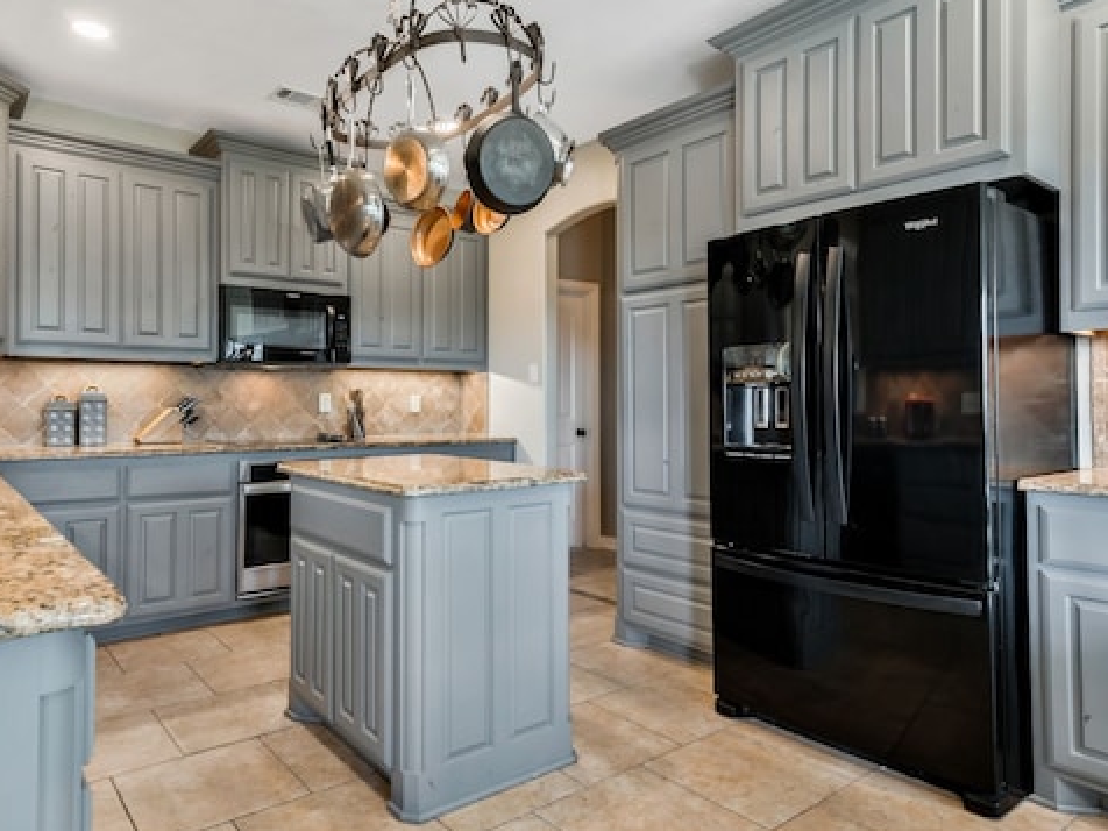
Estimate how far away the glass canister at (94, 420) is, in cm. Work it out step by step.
Endpoints: (92, 386), (92, 447)
Actual size: about 31.5 cm
Apparent size = 447 - 386 = 61 px
Focal length: about 770 px
Distance = focal length * actual size / apparent size = 770 * 31.5 / 61 = 397.6 cm
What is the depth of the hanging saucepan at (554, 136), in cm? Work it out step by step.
Endpoints: (537, 103), (565, 183)
Actual size: about 23.9 cm
Apparent size = sqrt((565 - 537)^2 + (183 - 103)^2) = 85 px
Distance = focal length * actual size / apparent size = 770 * 23.9 / 85 = 216.5 cm
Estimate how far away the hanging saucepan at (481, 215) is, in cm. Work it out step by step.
Endpoints: (456, 198), (503, 229)
Actual size: about 18.0 cm
Apparent size = sqrt((503 - 456)^2 + (229 - 198)^2) = 56 px
Distance = focal length * actual size / apparent size = 770 * 18.0 / 56 = 247.5 cm
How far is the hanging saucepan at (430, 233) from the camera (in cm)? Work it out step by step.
Endpoints: (433, 207), (433, 267)
Actual size: about 20.5 cm
Apparent size = 267 - 207 = 60 px
Distance = focal length * actual size / apparent size = 770 * 20.5 / 60 = 263.1 cm
